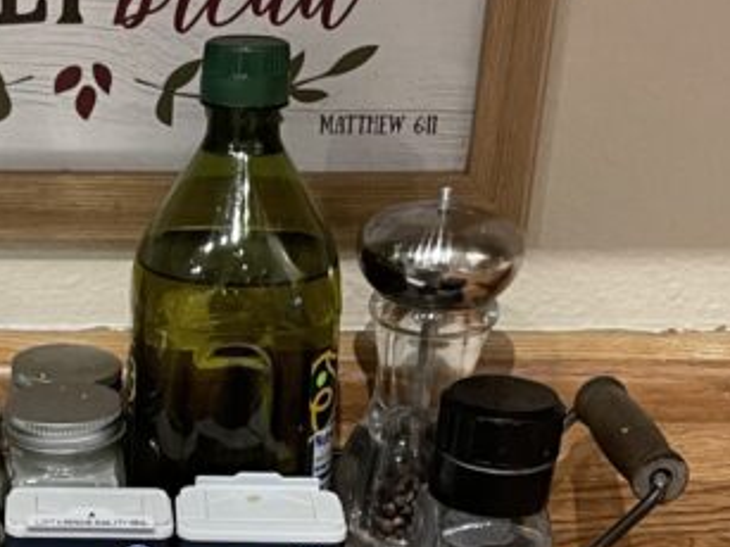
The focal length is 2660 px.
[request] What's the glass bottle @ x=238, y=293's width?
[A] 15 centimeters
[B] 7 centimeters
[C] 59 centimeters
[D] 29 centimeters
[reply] B
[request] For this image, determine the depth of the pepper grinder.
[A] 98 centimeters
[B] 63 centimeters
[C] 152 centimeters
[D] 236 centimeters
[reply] A
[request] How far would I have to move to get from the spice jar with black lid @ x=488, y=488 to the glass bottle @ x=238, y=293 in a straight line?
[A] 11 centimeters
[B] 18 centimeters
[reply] A
